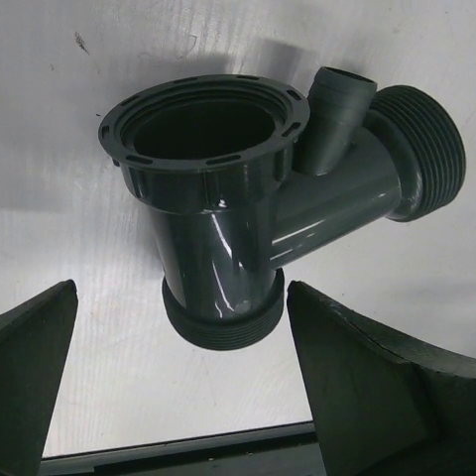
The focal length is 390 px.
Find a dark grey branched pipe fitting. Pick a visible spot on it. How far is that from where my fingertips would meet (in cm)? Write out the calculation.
Where the fingertips would meet: pixel (177, 290), depth ~ 14.9 cm
Dark grey branched pipe fitting: pixel (233, 227), depth ~ 12.7 cm
Forward = object depth - fingertip depth = 12.7 - 14.9 = -2.2 cm
Right of the fingertips ~ 1.8 cm
Down from the fingertips ~ -2.3 cm
Total distance = sqrt(forward**2 + right**2 + down**2) = sqrt((-2.2)**2 + 1.8**2 + (-2.3)**2) = 3.7 cm
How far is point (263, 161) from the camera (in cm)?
11.0
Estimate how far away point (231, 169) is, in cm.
10.8
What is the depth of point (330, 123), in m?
0.13
